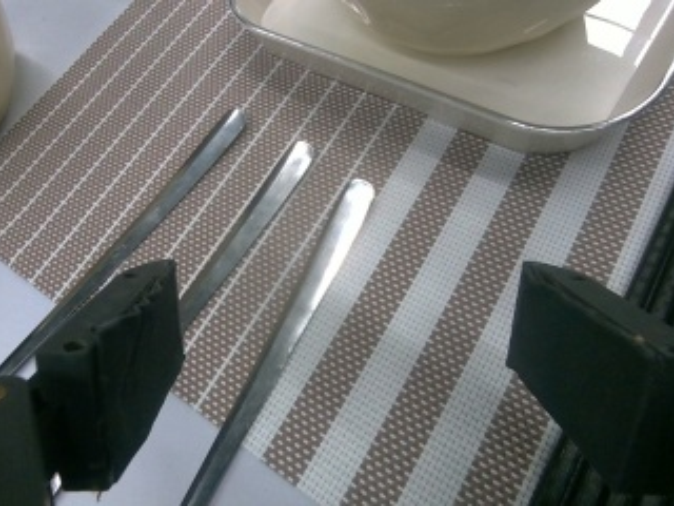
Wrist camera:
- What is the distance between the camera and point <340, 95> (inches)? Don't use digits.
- seven inches
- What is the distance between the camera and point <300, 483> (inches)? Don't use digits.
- five inches
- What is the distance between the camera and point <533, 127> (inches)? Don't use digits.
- five inches
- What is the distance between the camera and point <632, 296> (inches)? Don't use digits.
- five inches
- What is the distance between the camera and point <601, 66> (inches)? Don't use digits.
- six inches
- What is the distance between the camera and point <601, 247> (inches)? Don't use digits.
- five inches
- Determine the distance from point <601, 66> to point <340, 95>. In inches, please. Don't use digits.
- three inches
